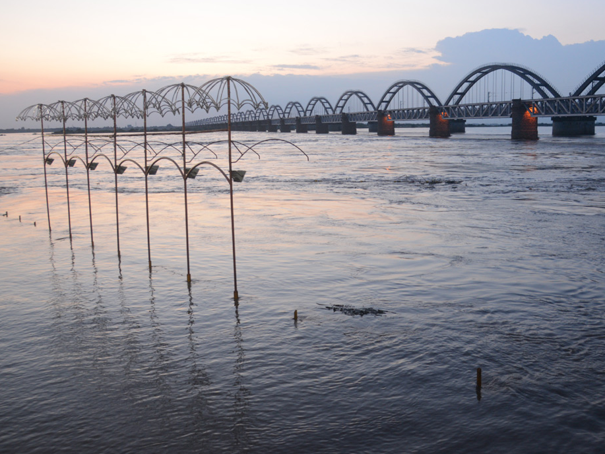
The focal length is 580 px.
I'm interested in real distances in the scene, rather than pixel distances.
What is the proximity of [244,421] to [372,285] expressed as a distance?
10.7 m

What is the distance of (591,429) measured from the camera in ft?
37.6

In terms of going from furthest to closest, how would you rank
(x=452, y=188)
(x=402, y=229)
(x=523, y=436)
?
(x=452, y=188)
(x=402, y=229)
(x=523, y=436)

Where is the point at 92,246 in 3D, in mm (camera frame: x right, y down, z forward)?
(-10175, 934, 28578)

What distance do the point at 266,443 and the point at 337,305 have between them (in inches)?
335

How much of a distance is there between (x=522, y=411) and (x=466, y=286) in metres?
9.54

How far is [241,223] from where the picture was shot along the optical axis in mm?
37904

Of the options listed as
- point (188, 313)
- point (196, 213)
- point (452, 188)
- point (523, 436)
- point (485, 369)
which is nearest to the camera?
point (523, 436)

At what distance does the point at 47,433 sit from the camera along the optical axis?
11655 millimetres

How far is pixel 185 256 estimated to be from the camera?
2742 centimetres

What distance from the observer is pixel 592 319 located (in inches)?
697

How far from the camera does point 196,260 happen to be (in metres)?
26.6

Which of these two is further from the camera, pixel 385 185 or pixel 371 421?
pixel 385 185

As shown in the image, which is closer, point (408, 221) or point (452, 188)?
point (408, 221)

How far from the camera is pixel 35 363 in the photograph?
14994 mm

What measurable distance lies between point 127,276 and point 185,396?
11663 mm

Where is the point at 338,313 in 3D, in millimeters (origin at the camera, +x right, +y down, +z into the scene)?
(1140, 2736, 18571)

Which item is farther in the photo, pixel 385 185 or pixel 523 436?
pixel 385 185

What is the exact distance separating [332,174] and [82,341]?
62.9m

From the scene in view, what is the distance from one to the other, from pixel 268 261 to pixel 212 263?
8.03 ft

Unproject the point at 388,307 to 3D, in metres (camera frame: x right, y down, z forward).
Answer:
(2.83, 2.64, 19.02)

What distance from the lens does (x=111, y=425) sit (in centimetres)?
1189

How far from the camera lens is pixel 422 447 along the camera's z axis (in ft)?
36.0
